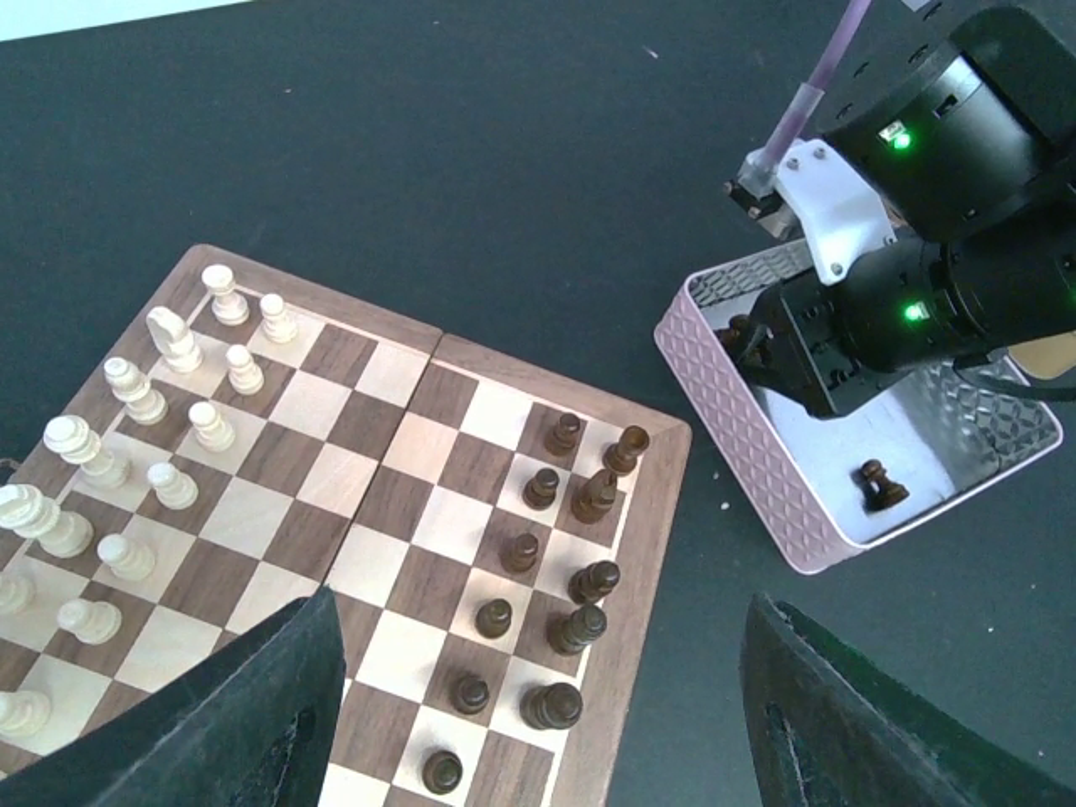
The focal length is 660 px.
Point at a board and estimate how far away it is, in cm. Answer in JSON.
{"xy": [372, 478], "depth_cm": 31.1}
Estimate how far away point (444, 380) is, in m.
0.340
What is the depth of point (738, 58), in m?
0.556
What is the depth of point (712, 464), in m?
0.374
